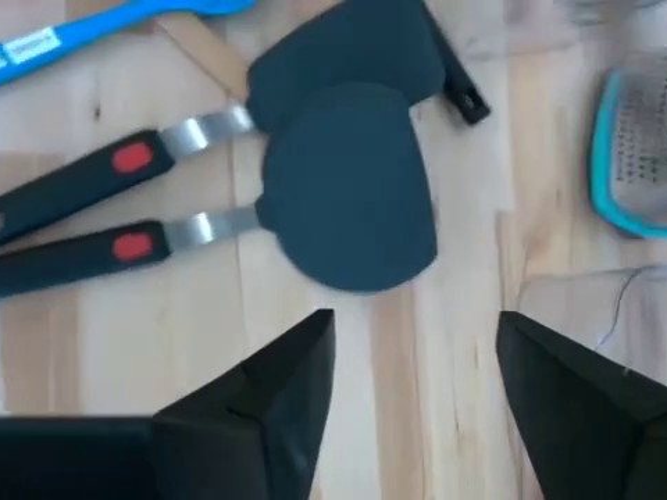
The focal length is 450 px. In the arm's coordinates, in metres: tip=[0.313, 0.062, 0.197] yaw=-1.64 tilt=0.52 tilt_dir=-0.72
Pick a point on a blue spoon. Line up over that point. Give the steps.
Blue spoon: pixel (0, 63)
Spot straight below the gripper: (289, 292)
Error right in the image ~ -0.162 m
Error up in the image ~ 0.127 m
Image right, in the arm's axes = (cos(yaw), sin(yaw)) = (cos(-1.64), sin(-1.64)) = (-0.069, -0.998)
Image up, in the arm's axes = (-sin(yaw), cos(yaw)) = (0.998, -0.069)
Move = error right * image right + error up * image up = -0.162 * (-0.069, -0.998) + 0.127 * (0.998, -0.069) = (0.138, 0.153) m
New position = tip + move = (0.313, 0.062) + (0.138, 0.153) = (0.451, 0.215) m
Distance to move = sqrt(0.138**2 + 0.153**2) = 0.206 m
Lined up to begin with (within 0.02 m)? 0.206 >= 0.02, so no
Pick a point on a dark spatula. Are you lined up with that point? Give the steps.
Dark spatula: pixel (342, 206)
Spot straight below the gripper: (289, 292)
Error right in the image ~ 0.027 m
Error up in the image ~ 0.056 m
Image right, in the arm's axes = (cos(yaw), sin(yaw)) = (cos(-1.64), sin(-1.64)) = (-0.069, -0.998)
Image up, in the arm's axes = (-sin(yaw), cos(yaw)) = (0.998, -0.069)
Move = error right * image right + error up * image up = 0.027 * (-0.069, -0.998) + 0.056 * (0.998, -0.069) = (0.054, -0.031) m
New position = tip + move = (0.313, 0.062) + (0.054, -0.031) = (0.367, 0.031) m
Distance to move = sqrt(0.054**2 + (-0.031)**2) = 0.062 m
Lined up (within 0.02 m)? 0.062 >= 0.02, so no
